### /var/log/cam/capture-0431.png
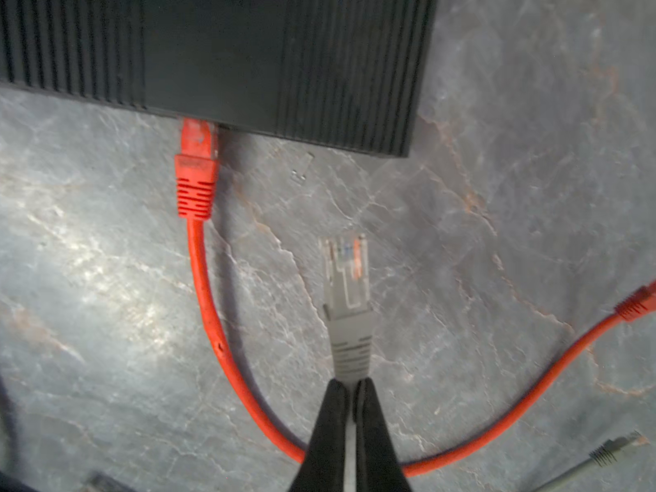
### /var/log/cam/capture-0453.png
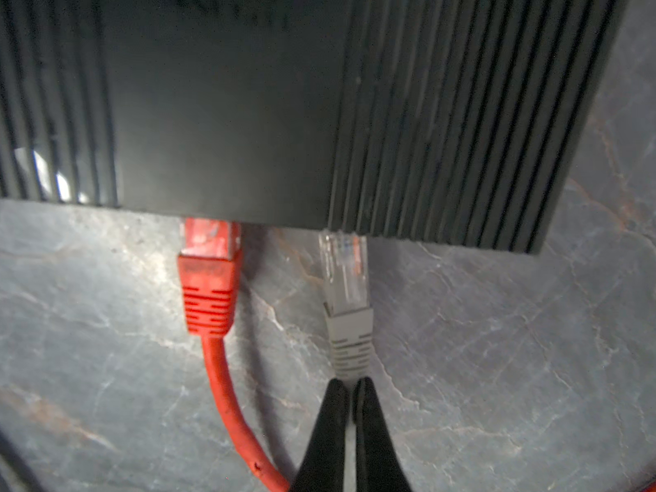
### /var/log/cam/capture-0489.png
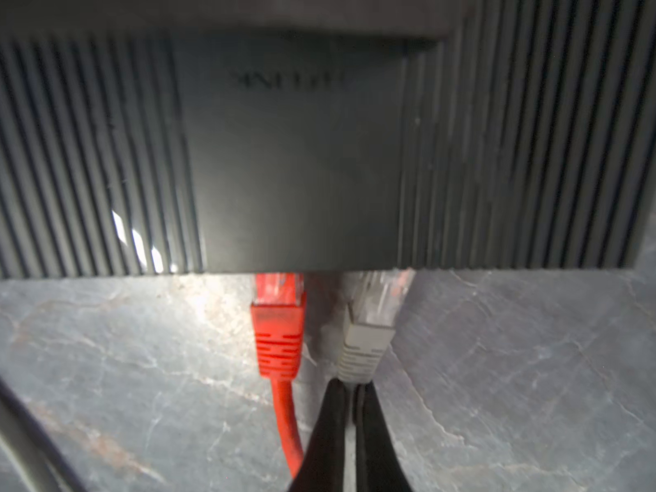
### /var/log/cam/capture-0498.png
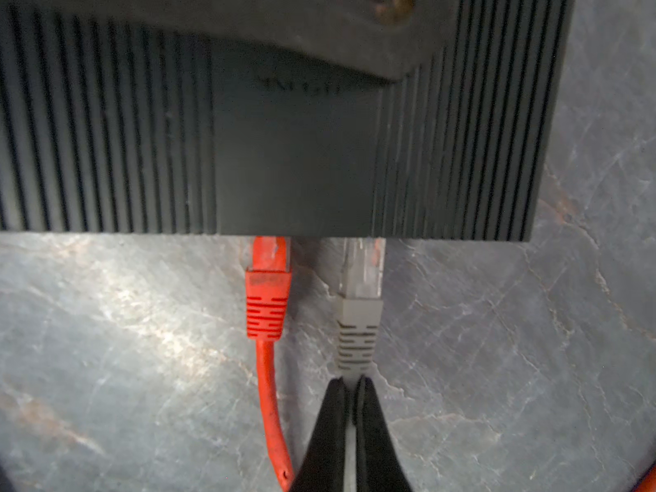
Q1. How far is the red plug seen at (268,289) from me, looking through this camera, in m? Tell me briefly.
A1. Maybe 0.088 meters.

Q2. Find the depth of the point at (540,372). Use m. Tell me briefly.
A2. Estimated at 0.128 meters.

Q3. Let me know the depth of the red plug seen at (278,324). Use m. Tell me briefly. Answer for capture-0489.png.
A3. Around 0.071 meters.

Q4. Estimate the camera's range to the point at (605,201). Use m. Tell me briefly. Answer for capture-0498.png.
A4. 0.110 meters or so.

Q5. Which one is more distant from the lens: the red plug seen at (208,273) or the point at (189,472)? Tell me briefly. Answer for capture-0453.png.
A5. The point at (189,472), by depth.

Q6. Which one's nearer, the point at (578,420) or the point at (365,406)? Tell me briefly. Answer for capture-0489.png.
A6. Going with the point at (365,406).

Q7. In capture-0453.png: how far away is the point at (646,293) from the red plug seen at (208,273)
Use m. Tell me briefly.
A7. I'd say 0.156 meters.

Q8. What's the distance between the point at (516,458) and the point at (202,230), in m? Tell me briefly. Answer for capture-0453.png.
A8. My estimate is 0.164 meters.

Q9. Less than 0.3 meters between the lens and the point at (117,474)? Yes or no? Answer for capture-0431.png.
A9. yes

